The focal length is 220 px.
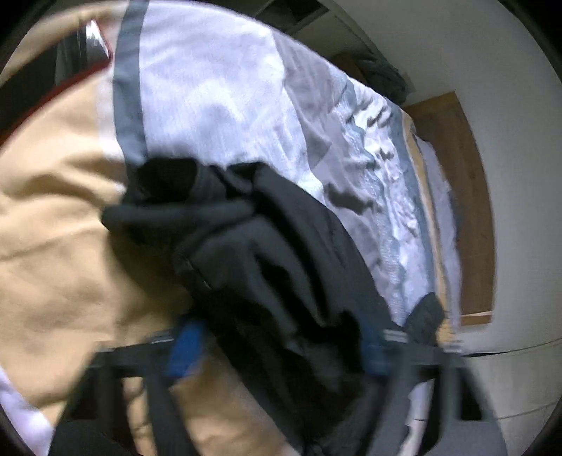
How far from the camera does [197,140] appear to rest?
0.484 feet

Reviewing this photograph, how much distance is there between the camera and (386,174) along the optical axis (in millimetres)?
464

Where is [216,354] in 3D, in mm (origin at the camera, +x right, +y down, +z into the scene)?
(-47, 90, 140)

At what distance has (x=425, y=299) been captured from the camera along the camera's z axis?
0.459 meters

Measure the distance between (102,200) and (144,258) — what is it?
47 mm

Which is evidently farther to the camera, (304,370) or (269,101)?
(269,101)

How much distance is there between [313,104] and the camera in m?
0.263

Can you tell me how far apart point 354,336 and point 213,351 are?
0.372ft

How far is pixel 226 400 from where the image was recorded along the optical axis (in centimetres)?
13.5

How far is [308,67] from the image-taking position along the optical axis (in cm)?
25.5

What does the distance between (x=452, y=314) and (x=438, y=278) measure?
0.407 meters

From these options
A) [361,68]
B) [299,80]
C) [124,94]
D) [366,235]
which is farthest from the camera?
[361,68]

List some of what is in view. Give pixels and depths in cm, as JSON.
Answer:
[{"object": "black quilted puffer jacket", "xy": [267, 245], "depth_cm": 7.9}]

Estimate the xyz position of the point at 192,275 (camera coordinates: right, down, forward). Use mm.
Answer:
(-32, 15, 75)

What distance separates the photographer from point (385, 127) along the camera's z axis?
532 millimetres

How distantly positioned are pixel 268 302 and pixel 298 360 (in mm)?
30

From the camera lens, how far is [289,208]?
0.285 ft

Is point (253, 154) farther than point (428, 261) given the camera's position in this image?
No
